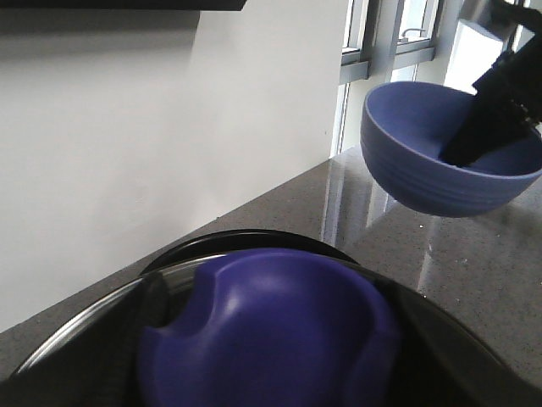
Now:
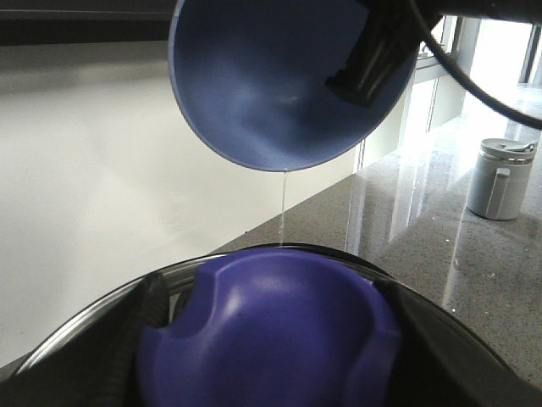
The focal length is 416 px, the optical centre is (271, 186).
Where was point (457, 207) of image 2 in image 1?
hidden
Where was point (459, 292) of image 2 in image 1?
[431, 279]
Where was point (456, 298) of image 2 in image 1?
[427, 284]
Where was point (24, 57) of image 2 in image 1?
out of view
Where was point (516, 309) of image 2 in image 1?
[486, 295]
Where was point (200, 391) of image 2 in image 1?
on the gripper
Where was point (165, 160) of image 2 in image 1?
[127, 142]
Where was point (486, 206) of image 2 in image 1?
hidden
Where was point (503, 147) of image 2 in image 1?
hidden
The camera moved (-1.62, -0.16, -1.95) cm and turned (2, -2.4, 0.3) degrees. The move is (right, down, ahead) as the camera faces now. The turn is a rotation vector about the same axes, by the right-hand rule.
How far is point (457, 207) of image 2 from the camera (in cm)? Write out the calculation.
Same point in image 1: hidden, so can't triangulate
Depth by eye ≈ 76.5 cm
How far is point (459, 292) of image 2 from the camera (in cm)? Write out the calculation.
Same point in image 1: (431, 279)
Lens distortion: small
Corrected for the turn = (431, 279) rotated by (-2, 2.4, -0.3) degrees = (453, 295)
Parallax in x = 453 - 459 = -6 px, too small to triangulate
Depth by eye ≈ 53.3 cm
